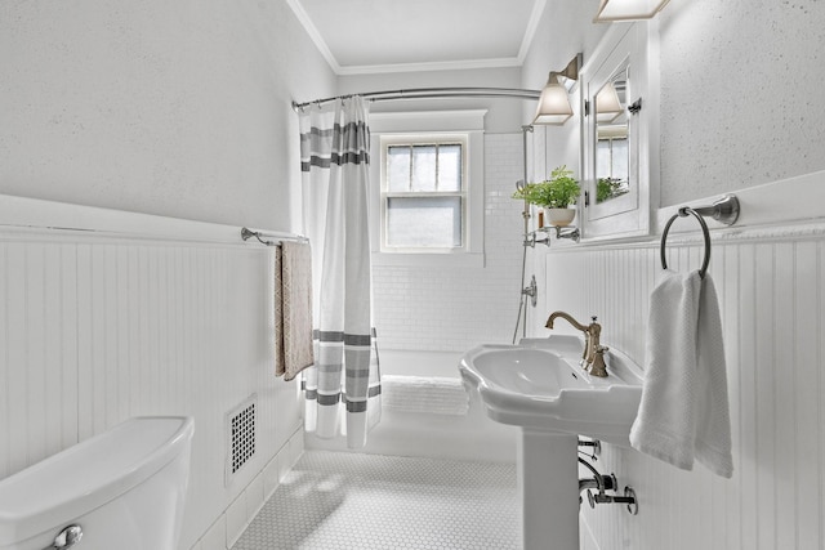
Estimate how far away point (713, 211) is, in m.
0.835
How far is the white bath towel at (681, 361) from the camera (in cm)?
76.3
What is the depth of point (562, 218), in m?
1.811
